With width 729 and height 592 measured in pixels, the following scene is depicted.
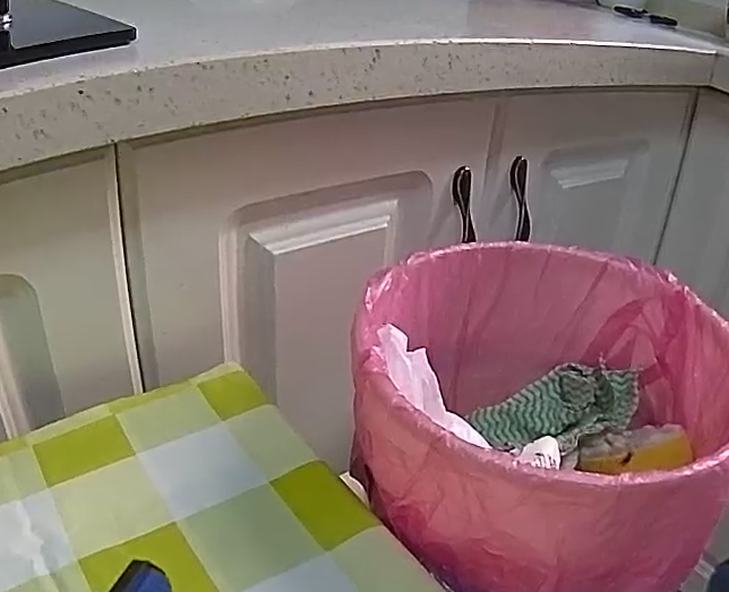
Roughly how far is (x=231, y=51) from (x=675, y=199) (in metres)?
0.573

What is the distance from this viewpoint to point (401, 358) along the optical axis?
0.378 metres

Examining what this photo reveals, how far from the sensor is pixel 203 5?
562mm

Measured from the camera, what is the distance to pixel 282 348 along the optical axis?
51.4 cm

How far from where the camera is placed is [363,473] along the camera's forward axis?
37.6 centimetres

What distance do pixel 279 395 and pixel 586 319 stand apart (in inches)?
9.32

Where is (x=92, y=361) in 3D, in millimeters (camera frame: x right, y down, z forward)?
(-174, 38, 422)

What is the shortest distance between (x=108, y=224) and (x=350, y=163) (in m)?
0.171

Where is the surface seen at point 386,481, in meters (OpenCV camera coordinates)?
(0.011, 0.094, 0.349)

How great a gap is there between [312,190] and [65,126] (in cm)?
19.1

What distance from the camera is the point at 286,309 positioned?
1.641 feet

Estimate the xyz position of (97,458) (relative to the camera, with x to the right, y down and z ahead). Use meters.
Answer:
(-0.154, 0.089, 0.373)

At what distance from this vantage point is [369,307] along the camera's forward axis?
0.390 m

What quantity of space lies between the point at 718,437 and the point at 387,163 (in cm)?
29.0

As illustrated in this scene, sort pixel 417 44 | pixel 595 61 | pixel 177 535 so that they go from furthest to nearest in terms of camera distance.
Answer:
pixel 595 61 > pixel 417 44 > pixel 177 535

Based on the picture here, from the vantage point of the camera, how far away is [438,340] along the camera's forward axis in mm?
488

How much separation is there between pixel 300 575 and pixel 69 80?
0.869 ft

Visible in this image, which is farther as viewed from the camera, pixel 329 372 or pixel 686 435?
pixel 329 372

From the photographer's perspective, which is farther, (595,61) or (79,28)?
(595,61)

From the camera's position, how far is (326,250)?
49.8cm

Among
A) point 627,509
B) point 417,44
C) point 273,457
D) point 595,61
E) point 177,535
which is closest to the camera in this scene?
point 627,509

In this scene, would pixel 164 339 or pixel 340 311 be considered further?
pixel 340 311

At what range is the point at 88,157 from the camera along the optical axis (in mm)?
361
